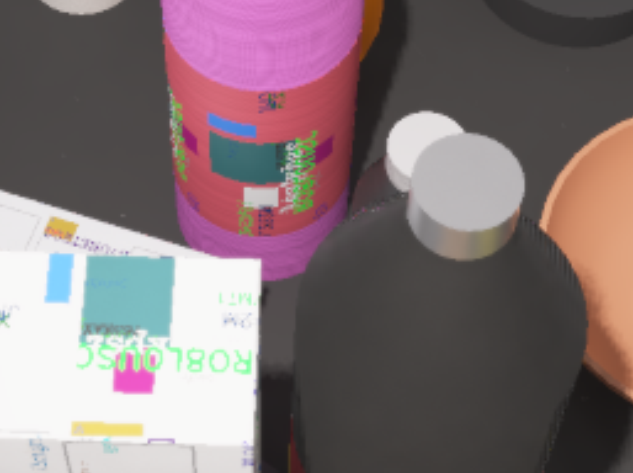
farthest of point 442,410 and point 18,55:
Point 18,55.
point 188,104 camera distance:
74.2 centimeters.
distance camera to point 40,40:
90.1 centimeters.
